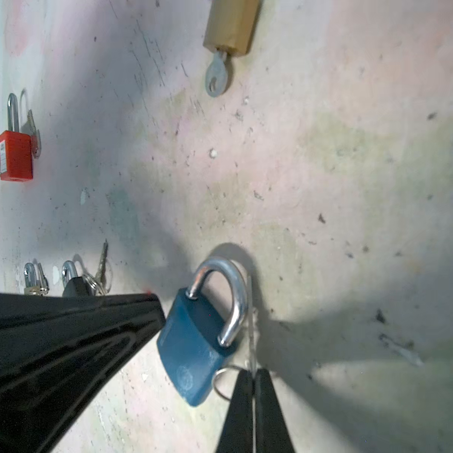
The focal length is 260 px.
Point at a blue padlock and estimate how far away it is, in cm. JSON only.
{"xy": [195, 343], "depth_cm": 10.7}
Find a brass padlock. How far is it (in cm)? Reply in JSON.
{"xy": [230, 24], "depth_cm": 9.5}
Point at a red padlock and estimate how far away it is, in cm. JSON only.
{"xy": [14, 142], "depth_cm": 26.8}
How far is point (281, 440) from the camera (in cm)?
6.3
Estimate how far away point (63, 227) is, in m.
0.235
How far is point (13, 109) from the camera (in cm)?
29.7
